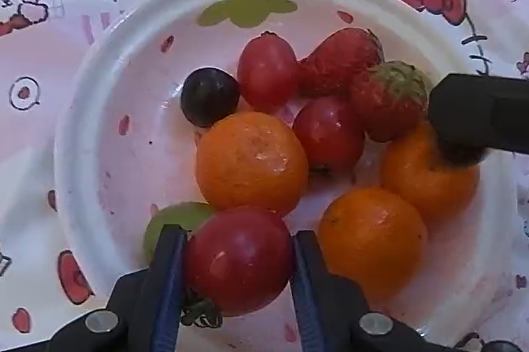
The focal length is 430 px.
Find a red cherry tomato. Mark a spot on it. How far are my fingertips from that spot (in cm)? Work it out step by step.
Where the fingertips would meet: pixel (235, 244), depth ≈ 13.1 cm
Red cherry tomato: pixel (239, 259), depth ≈ 10.3 cm
Ahead = object depth - fingertip depth = 10.3 - 13.1 = -2.8 cm
Right of the fingertips ≈ 0.1 cm
Down from the fingertips ≈ -0.4 cm
Distance = √(ahead² + right² + down²) = √((-2.8)² + 0.1² + (-0.4)²) = 2.8 cm
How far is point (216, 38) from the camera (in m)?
0.20
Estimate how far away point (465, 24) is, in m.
0.21
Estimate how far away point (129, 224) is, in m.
0.16
